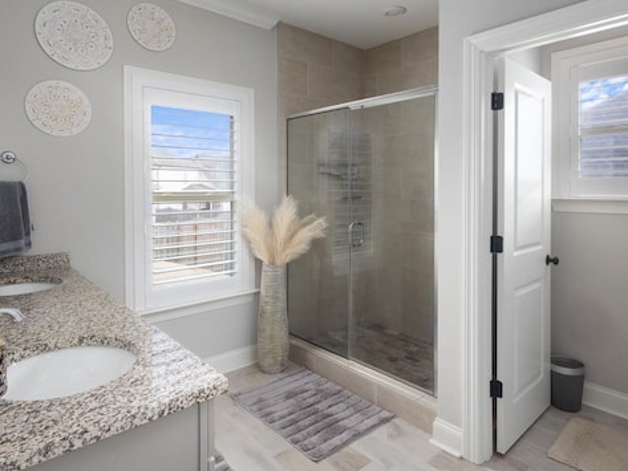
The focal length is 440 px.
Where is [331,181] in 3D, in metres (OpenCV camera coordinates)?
(0.13, -0.40, 3.29)

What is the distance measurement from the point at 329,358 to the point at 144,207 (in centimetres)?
160

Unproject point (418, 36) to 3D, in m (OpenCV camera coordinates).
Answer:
(0.86, -1.62, 3.58)

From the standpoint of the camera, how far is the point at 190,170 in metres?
3.03

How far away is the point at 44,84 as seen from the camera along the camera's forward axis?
98.0 inches

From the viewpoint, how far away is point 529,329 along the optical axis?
2.36 meters

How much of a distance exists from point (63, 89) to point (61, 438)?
2.30 meters

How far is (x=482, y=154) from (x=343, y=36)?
2.19 meters

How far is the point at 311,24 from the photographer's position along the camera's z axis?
347 centimetres

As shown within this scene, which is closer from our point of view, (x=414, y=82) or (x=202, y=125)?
(x=202, y=125)

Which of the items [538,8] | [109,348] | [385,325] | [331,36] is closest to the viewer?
[109,348]

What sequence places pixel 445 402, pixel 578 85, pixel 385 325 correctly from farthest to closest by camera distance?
pixel 385 325, pixel 578 85, pixel 445 402

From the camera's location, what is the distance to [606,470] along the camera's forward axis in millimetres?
1985

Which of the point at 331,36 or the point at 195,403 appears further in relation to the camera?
the point at 331,36

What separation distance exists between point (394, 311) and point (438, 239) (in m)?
1.01

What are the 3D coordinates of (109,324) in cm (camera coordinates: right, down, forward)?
(-67, 30, 148)

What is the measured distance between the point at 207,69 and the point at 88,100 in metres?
0.80

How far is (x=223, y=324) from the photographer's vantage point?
327 cm

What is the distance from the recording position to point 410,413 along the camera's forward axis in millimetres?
2462

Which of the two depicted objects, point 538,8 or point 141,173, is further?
point 141,173

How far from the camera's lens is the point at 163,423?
0.96m

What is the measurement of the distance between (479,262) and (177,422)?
156 centimetres

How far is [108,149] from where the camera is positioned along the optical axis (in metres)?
2.72
